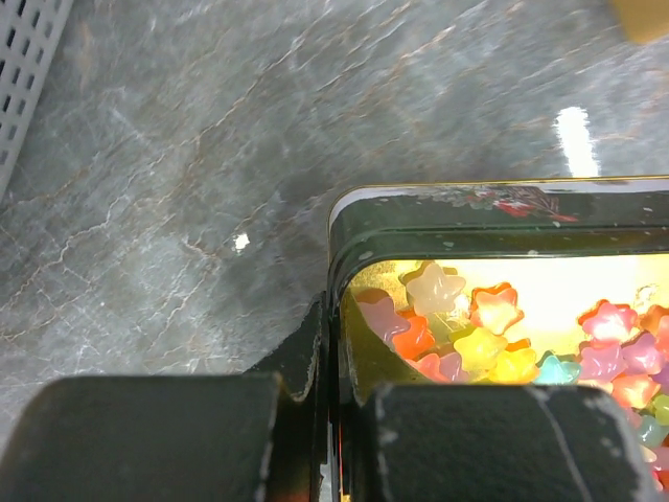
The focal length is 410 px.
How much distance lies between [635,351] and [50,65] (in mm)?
277

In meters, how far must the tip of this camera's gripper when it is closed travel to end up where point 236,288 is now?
0.072

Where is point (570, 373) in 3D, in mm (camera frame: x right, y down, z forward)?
(95, 50, 167)

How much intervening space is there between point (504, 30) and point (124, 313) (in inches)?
9.08

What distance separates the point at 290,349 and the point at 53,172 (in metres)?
0.161

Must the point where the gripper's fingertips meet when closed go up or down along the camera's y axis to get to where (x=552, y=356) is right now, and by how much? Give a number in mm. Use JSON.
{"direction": "down", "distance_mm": 23}

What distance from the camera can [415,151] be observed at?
203 millimetres

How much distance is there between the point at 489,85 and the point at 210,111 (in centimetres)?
13.6

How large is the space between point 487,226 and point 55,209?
0.613 ft

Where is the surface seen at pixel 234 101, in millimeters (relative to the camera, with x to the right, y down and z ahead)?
(-49, -70, 189)

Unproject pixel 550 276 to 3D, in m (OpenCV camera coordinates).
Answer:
(0.080, 0.009, 0.156)

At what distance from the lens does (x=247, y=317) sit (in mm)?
204

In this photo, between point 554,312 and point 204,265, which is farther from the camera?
point 204,265

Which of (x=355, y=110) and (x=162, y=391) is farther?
(x=355, y=110)

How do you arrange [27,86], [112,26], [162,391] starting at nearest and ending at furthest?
[162,391] < [27,86] < [112,26]

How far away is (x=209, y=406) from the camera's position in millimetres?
33

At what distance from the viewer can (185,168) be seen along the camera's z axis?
19.1 centimetres

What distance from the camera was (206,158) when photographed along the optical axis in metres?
0.191

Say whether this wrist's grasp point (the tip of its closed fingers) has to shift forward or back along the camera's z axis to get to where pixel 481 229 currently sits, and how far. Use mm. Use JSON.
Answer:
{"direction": "back", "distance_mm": 37}

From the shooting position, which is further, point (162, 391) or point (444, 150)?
point (444, 150)

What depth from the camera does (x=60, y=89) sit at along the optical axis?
18.0 cm

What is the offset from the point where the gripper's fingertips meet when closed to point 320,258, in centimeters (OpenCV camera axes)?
(-0.8, -1.6, 5.5)

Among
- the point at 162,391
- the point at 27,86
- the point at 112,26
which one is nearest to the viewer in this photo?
the point at 162,391

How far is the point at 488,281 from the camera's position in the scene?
15.4 centimetres

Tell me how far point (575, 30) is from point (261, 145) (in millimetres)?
167

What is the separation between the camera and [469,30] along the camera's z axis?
0.648 ft

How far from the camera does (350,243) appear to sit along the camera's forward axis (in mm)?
117
